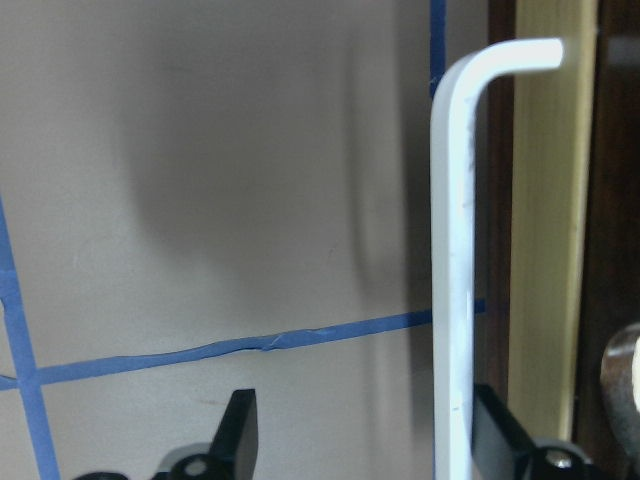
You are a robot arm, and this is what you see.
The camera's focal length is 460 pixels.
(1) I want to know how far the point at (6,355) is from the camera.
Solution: roughly 241 mm
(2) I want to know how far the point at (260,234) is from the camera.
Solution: roughly 264 mm
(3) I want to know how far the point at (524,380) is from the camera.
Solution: roughly 149 mm
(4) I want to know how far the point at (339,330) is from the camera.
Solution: roughly 289 mm
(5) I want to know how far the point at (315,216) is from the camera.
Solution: roughly 270 mm
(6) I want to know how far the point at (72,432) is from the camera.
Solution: roughly 259 mm
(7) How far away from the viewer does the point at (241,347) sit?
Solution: roughly 274 mm
